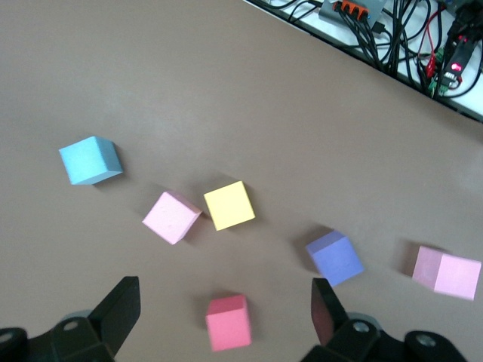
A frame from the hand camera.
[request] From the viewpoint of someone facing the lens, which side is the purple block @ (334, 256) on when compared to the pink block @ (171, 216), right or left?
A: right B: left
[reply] B
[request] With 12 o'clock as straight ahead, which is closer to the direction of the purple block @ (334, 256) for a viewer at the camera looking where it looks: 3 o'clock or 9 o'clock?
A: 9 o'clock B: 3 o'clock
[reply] B
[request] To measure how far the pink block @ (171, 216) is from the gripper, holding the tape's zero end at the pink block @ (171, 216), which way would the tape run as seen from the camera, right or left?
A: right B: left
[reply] A
